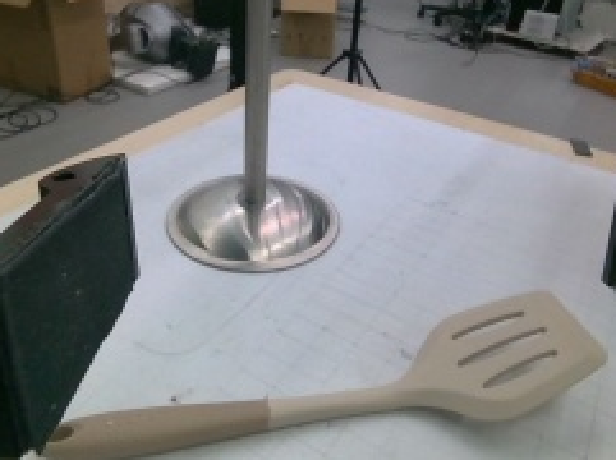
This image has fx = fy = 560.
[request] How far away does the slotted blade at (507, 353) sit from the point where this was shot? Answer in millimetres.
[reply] 320 mm
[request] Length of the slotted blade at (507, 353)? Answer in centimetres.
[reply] 10.2 cm
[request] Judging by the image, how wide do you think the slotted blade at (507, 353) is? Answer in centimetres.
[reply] 7.0 cm
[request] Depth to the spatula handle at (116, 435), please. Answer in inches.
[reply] 11.0 in
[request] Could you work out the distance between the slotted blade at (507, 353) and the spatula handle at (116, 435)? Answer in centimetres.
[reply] 21.8 cm
